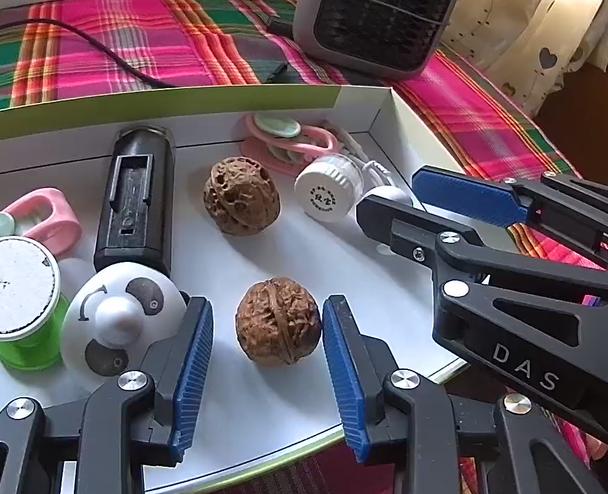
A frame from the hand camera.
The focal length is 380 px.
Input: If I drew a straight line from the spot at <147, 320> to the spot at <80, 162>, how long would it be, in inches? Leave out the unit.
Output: 3.7
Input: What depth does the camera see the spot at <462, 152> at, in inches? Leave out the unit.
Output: 10.4
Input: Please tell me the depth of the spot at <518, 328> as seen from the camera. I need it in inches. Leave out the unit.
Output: 3.3
